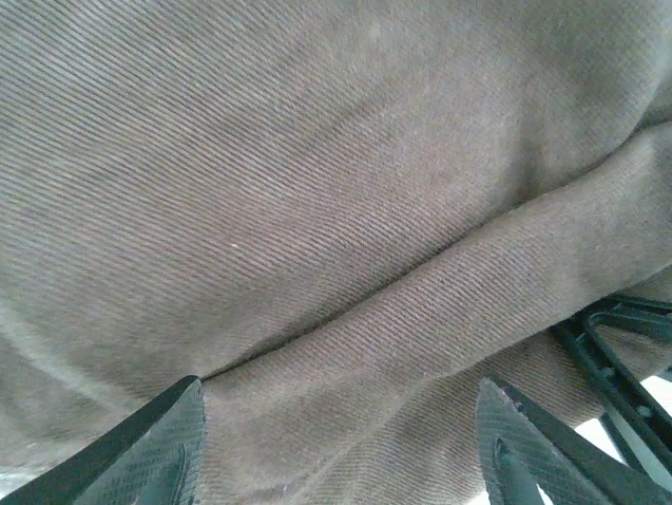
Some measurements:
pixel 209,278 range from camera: 0.11 meters.
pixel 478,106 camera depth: 0.12 meters.
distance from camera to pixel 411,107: 0.11 meters.
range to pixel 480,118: 0.12 meters.
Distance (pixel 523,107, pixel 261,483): 0.13 meters.
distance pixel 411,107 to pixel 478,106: 0.02 meters.
